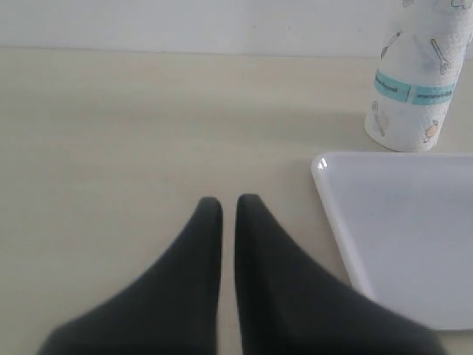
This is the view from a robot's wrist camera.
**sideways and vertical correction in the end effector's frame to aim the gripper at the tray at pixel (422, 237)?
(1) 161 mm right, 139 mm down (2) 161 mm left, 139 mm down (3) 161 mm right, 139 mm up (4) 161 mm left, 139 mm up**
1

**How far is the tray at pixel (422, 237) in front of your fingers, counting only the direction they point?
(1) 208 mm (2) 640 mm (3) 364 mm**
1

